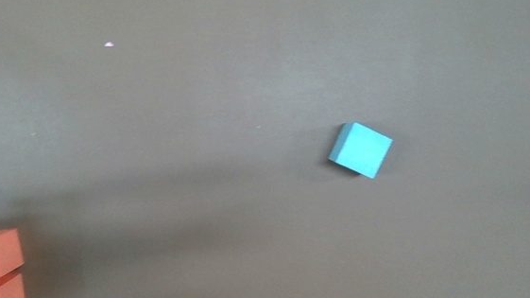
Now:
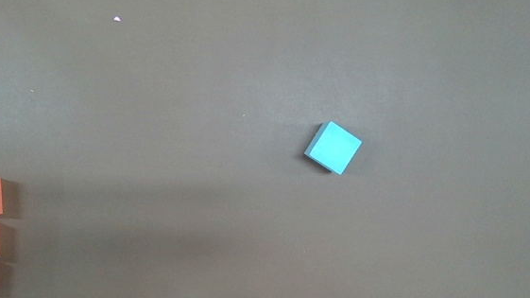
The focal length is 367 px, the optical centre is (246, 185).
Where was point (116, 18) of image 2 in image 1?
[108, 44]
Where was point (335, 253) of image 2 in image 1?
[376, 259]
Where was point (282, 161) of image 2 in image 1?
[307, 170]
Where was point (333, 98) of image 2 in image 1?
[353, 95]
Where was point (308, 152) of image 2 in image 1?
[334, 158]
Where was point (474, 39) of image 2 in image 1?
[504, 4]
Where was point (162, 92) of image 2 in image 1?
[168, 115]
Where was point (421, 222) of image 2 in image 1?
[466, 214]
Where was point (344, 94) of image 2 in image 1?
[364, 88]
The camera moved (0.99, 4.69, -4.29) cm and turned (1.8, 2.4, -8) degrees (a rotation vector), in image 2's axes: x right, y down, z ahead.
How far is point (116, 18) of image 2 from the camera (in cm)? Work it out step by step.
Same point in image 1: (108, 44)
Lens distortion: small
With the camera's turn undone = (108, 44) rotated by (-1.8, -2.4, 8) degrees = (112, 36)
Shift in y = 36 - 18 = 18 px
Pixels from centre = 36 - 185 = -149 px
Depth = (focal length × move down - pixels from centre × move ahead) / shift = (367 × 4.69 - (-149) × (-4.29)) / 18 = (1721.23 - 639.21) / 18 = 1082.02 / 18 = 60.1 cm
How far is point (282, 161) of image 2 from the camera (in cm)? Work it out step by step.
Same point in image 1: (307, 170)
Lens distortion: small
With the camera's turn undone = (307, 170) rotated by (-1.8, -2.4, 8) degrees = (292, 189)
Shift in y = 189 - 161 = 28 px
Pixels from centre = 189 - 185 = 4 px
Depth = (focal length × move down - pixels from centre × move ahead) / shift = (367 × 4.69 - 4 × (-4.29)) / 28 = (1721.23 - (-17.16)) / 28 = 1738.39 / 28 = 62.1 cm
